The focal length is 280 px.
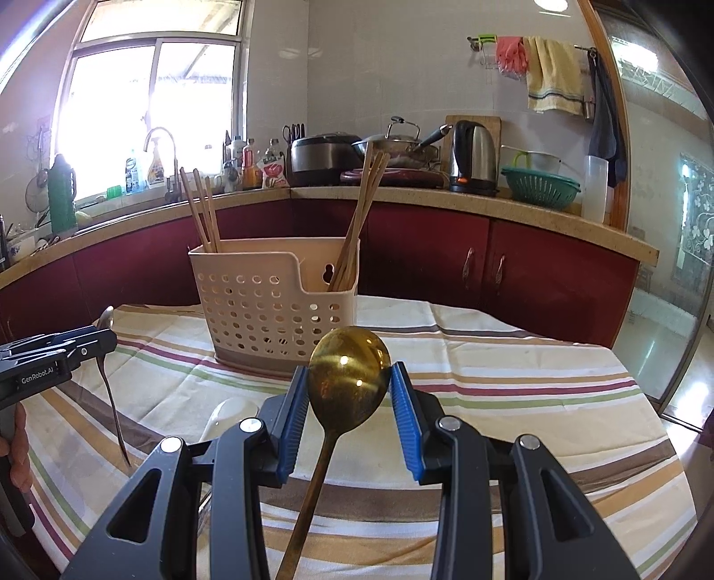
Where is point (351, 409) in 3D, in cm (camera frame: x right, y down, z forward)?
(0.1, 4.4, 11.0)

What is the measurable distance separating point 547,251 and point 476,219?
17.7 cm

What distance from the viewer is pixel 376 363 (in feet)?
0.391

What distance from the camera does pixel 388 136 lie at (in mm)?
787

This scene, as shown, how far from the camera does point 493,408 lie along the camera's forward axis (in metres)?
0.241

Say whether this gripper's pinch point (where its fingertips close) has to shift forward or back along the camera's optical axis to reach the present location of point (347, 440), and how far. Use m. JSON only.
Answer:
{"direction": "forward", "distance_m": 0.092}

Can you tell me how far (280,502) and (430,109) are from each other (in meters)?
1.392

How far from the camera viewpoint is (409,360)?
1.058 ft

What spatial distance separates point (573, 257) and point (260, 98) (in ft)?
5.444

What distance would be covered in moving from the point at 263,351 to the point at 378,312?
0.231m

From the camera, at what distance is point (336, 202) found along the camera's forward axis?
31.91 inches

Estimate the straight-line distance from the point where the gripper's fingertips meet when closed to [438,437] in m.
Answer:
0.061

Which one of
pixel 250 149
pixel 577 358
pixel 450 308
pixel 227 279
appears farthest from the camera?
pixel 250 149

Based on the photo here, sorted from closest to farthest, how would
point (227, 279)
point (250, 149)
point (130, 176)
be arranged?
point (227, 279) < point (130, 176) < point (250, 149)

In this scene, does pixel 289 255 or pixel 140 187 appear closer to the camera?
pixel 289 255

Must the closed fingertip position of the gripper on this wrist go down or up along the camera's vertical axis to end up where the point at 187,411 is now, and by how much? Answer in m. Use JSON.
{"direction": "down", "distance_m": 0.075}

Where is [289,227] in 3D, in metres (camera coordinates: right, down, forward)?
(-0.221, -0.293, 0.982)

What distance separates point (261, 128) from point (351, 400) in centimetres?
165.5

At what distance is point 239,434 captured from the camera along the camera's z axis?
72 mm

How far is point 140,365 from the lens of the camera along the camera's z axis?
29.8 centimetres

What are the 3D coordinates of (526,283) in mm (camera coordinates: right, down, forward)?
(399, -50, 517)

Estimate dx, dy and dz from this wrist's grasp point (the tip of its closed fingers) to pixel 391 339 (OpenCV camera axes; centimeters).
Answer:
(5.6, 0.9, 23.3)

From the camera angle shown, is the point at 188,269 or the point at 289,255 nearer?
the point at 289,255

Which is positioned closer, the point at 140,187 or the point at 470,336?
the point at 470,336

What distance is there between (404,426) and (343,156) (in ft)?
3.633

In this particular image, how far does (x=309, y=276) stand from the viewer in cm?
30.8

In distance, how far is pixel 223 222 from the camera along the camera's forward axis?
0.775 meters
